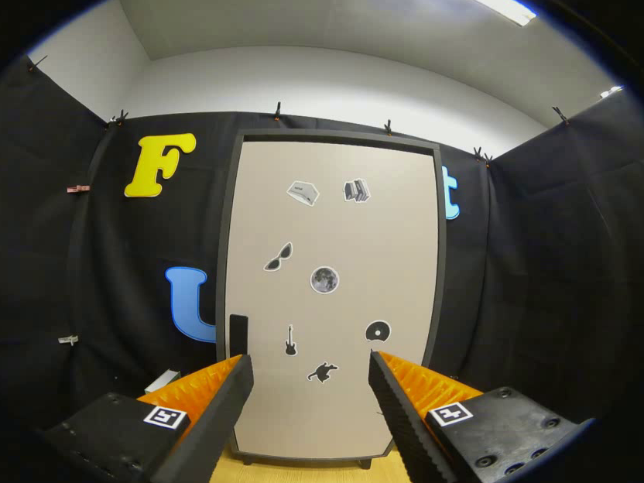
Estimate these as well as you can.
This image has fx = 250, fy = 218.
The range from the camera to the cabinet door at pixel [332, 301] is 38.7 cm.
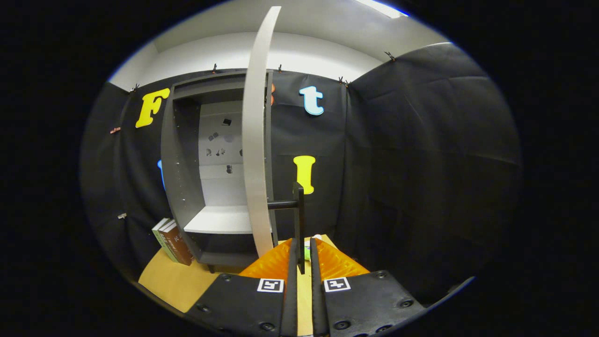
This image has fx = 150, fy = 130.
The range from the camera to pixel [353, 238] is 124.6 cm.
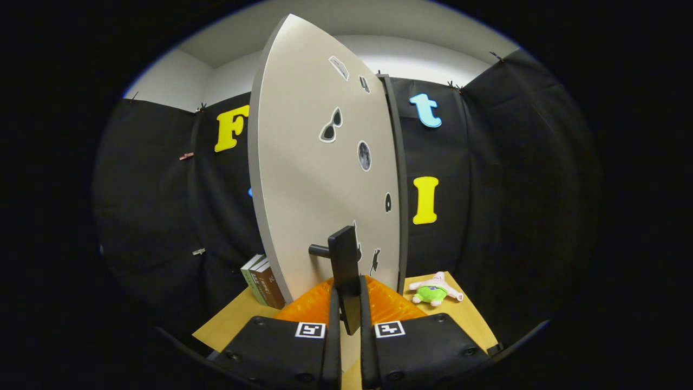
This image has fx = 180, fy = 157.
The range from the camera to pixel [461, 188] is 103.0 cm.
